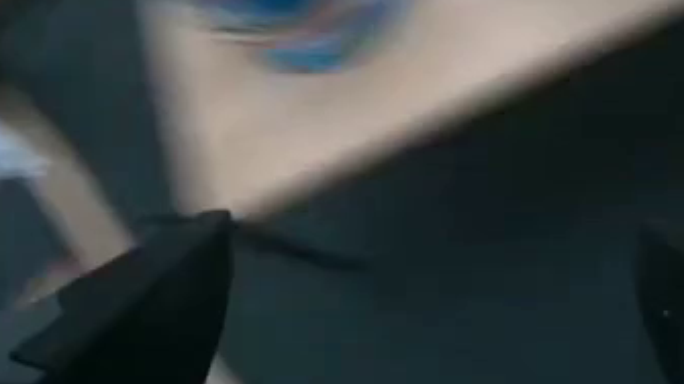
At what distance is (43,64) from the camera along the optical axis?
56.6 cm

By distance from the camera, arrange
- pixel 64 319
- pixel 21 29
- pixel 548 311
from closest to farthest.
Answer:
pixel 64 319 → pixel 548 311 → pixel 21 29

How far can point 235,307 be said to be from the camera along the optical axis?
43.2 centimetres

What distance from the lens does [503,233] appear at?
36.3 centimetres

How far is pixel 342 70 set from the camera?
0.838ft

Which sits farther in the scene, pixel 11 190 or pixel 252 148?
pixel 11 190

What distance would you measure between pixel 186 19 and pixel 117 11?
0.274 metres

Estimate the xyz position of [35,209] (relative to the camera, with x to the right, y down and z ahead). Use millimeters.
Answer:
(-243, 12, 541)

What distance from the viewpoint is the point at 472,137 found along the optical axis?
1.253 feet

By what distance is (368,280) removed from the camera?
0.394 metres

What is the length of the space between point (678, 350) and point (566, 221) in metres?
0.267

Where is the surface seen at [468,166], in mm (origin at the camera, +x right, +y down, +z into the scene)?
(74, -15, 380)

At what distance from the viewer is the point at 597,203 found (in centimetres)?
34.3

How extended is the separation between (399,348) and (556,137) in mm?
147

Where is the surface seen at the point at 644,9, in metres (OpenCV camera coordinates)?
(0.100, -0.060, 0.207)

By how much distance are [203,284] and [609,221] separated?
292 millimetres

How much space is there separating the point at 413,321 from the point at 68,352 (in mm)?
326

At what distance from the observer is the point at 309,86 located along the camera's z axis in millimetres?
261

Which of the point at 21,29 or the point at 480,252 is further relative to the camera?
the point at 21,29

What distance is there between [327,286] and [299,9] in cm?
22.1

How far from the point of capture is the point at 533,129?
0.366 m

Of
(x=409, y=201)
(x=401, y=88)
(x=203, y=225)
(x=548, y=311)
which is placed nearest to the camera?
(x=203, y=225)

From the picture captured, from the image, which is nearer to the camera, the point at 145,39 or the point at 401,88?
the point at 401,88
